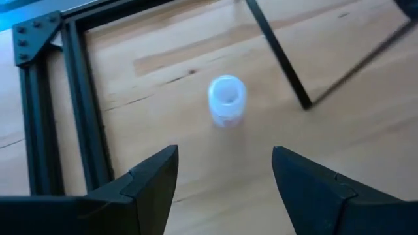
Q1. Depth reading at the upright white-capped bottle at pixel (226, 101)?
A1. ~19.9 centimeters

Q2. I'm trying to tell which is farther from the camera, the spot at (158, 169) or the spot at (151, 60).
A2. the spot at (151, 60)

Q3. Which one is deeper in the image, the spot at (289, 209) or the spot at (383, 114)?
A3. the spot at (383, 114)

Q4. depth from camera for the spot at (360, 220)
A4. ~5.5 centimeters

